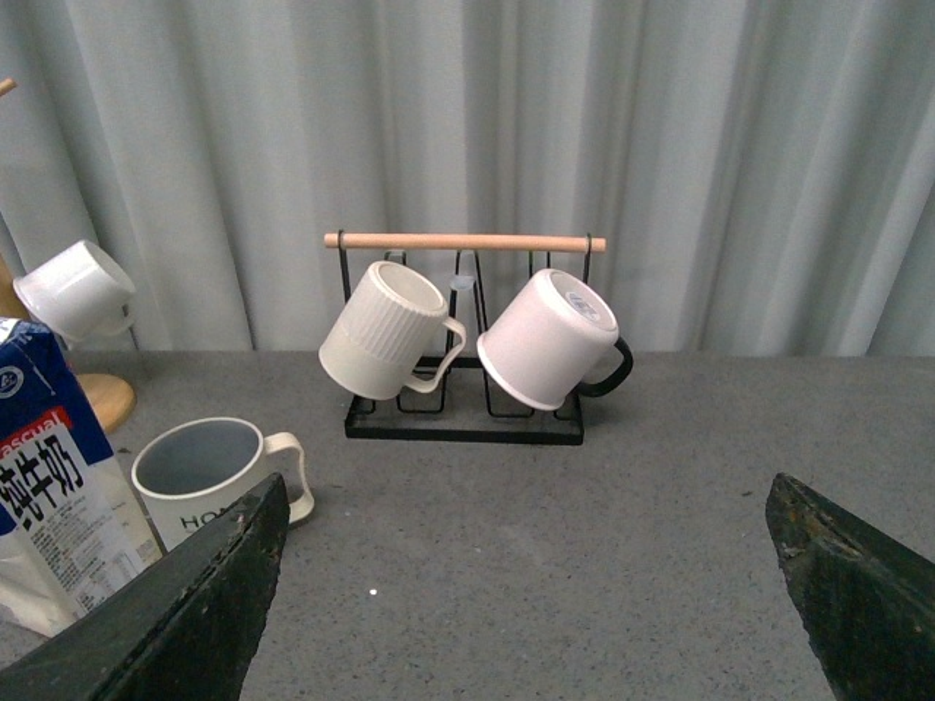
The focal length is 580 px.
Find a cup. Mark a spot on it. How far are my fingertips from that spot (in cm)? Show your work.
Where the fingertips would meet: at (514, 488), depth: about 10.0 cm
Cup: at (202, 463), depth: about 42.9 cm
Ahead = object depth - fingertip depth = 42.9 - 10.0 = 32.9 cm
Right of the fingertips: about -20.5 cm
Down from the fingertips: about 5.6 cm
Total distance = sqrt(ahead^2 + right^2 + down^2) = sqrt(32.9^2 + (-20.5)^2 + 5.6^2) = 39.2 cm
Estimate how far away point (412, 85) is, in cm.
56.6
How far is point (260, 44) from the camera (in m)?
0.533
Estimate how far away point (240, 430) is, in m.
0.409
